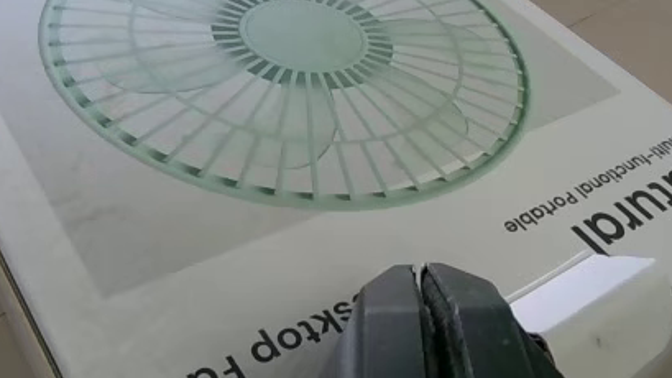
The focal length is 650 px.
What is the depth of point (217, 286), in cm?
10.8
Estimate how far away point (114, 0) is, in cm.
15.1
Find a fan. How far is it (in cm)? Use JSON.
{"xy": [271, 64], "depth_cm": 14.7}
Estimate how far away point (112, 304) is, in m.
0.10
